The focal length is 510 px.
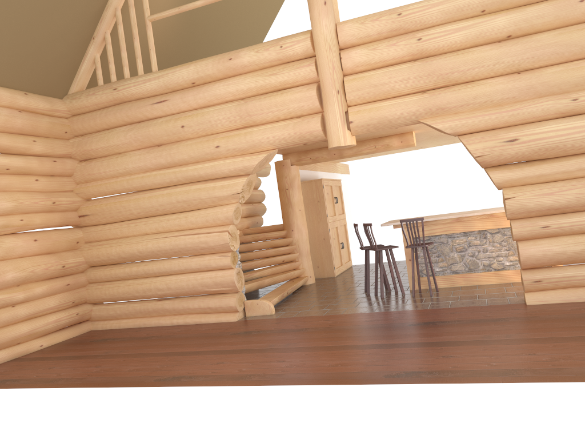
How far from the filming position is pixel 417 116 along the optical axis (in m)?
7.43

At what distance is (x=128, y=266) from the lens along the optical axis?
9309 millimetres

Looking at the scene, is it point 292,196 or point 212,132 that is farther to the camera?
point 292,196

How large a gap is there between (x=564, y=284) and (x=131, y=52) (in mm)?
8960

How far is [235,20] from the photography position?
12.8m

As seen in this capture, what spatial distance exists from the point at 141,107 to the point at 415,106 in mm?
4785

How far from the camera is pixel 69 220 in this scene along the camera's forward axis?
9.45 metres

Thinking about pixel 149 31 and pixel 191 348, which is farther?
pixel 149 31

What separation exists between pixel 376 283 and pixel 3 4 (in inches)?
294

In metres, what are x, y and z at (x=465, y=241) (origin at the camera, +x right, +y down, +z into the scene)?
(3.05, 0.39, 8.91)

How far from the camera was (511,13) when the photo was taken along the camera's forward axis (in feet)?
22.8

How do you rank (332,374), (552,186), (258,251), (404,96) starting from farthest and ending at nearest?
(258,251) > (404,96) > (552,186) > (332,374)

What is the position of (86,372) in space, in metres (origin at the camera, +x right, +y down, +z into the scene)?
(-2.66, 1.98, 6.54)

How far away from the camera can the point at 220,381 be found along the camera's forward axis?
544 cm

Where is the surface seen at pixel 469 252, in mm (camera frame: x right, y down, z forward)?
(3112, 578, 8916)

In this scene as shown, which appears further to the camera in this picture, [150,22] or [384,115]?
[150,22]

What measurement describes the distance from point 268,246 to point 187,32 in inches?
206

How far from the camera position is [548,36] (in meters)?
6.77

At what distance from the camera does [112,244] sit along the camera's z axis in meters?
9.30

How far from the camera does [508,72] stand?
278 inches

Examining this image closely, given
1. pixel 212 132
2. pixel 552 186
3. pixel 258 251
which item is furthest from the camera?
pixel 258 251

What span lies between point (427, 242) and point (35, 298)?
22.1ft

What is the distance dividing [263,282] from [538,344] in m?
5.63
